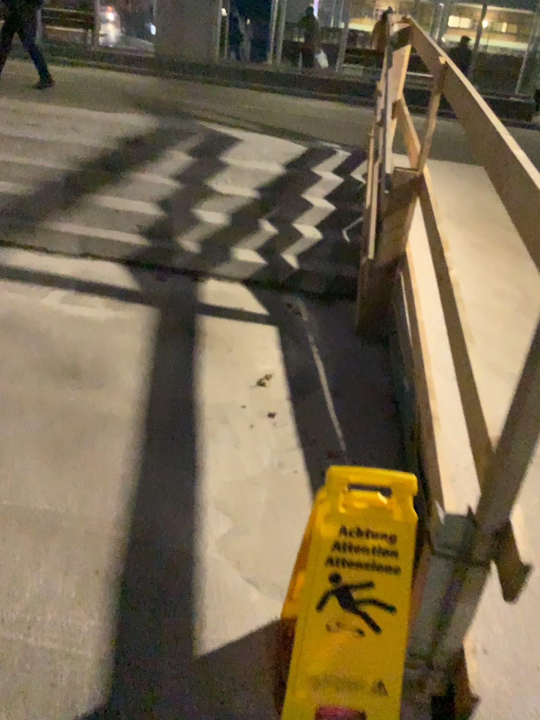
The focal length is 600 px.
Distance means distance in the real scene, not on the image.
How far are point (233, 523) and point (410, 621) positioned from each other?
0.75 meters

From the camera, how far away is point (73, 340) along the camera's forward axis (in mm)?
3213

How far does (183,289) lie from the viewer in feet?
13.4

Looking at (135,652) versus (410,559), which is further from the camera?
(410,559)

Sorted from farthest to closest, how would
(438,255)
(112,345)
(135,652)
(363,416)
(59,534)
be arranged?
(112,345)
(363,416)
(438,255)
(59,534)
(135,652)

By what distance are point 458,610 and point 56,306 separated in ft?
9.72

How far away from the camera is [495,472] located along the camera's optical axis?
121cm

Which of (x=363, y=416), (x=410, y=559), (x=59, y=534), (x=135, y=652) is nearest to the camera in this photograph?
(x=135, y=652)

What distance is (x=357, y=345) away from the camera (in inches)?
140

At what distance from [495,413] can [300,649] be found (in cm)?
144

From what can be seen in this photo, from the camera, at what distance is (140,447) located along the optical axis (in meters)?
2.41

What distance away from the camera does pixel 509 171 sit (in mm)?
1603

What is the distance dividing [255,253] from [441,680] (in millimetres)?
3446

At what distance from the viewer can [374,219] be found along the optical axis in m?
3.92

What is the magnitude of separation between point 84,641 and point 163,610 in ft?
0.73

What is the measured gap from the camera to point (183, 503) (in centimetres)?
213

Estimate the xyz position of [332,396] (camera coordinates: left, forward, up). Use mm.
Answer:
(-311, 2982, -219)

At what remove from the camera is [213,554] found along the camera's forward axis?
192cm

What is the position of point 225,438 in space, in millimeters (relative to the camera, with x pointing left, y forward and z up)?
(185, 2547, -365)

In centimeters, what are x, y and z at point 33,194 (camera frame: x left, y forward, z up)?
(192, 493, 129)

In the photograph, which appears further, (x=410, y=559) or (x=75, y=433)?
(x=75, y=433)

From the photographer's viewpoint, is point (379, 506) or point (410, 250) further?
point (410, 250)

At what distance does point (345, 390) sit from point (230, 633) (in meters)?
1.58
